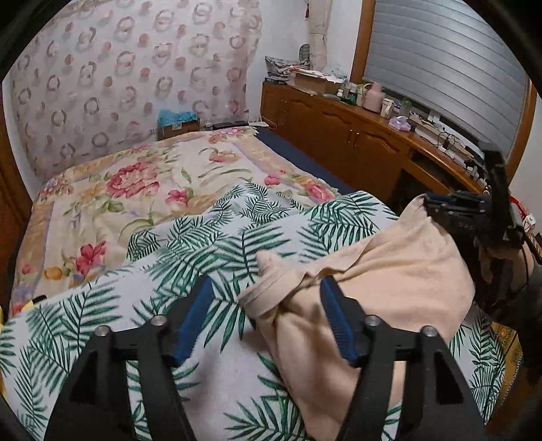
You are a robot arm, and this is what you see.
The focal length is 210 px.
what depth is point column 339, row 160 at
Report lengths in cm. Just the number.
138.4
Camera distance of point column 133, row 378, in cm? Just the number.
11.5
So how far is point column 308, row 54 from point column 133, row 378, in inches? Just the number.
88.6
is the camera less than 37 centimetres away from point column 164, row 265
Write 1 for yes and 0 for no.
1
